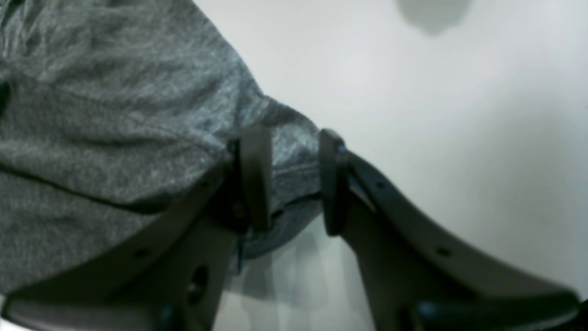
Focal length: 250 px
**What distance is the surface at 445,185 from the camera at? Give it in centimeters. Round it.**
Roughly 20 cm from the viewpoint.

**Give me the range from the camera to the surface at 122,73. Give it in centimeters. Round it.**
That's 15 cm.

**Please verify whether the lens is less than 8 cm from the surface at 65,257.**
No.

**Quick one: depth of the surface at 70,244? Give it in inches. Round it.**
Around 6 in.

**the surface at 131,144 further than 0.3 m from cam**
No.

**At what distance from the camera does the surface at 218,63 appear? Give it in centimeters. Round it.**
Approximately 16 cm.

